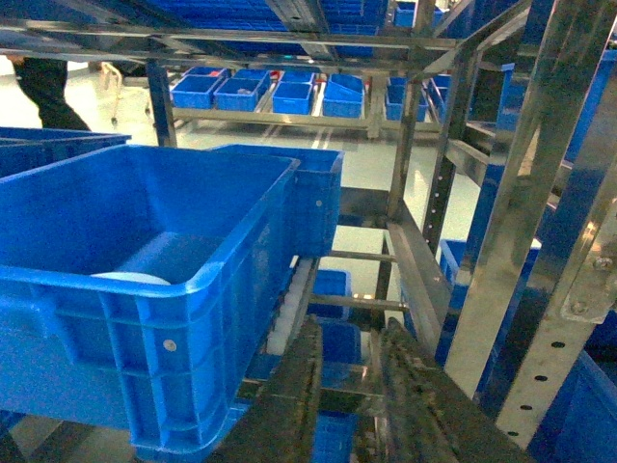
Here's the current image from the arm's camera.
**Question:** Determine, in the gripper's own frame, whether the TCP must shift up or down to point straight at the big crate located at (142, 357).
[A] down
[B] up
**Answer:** A

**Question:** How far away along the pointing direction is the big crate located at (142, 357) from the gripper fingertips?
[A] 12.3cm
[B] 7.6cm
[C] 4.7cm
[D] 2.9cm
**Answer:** A

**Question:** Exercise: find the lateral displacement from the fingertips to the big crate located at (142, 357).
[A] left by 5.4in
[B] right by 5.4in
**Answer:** A

